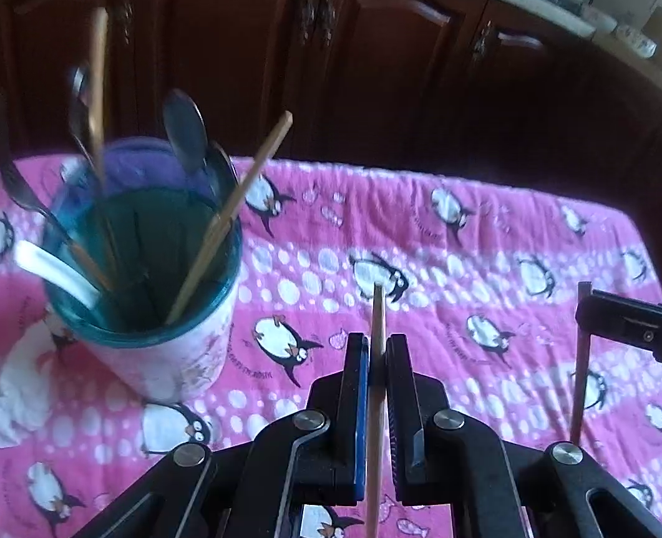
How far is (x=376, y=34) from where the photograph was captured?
764 mm

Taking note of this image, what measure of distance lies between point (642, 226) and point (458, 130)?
595mm

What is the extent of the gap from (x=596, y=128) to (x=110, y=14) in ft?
4.175

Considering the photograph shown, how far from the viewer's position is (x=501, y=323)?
35.4 cm

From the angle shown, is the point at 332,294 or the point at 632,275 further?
the point at 632,275

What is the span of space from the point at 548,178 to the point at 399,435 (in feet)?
4.094

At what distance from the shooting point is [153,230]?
236 mm

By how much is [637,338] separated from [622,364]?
29.5 cm

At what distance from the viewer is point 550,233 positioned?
0.412 meters

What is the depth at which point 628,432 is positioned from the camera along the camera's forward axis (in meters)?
0.282

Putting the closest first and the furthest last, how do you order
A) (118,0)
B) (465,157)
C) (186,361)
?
(186,361)
(118,0)
(465,157)

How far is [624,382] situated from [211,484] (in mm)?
435

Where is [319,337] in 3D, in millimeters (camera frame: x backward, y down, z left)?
(-312, 56, 10)

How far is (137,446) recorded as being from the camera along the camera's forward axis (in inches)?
8.82

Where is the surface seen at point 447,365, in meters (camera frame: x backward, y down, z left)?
(-0.315, 0.084, -0.100)

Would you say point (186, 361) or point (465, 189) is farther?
point (465, 189)

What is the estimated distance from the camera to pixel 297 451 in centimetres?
7.4

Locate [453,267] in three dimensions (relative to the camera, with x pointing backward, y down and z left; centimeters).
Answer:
(-38.5, -0.1, -12.6)

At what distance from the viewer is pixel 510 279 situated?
15.36 inches

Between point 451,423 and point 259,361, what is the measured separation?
0.231m

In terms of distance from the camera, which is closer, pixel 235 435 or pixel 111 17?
pixel 235 435

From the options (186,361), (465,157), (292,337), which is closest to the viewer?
(186,361)

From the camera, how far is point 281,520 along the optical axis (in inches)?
2.16
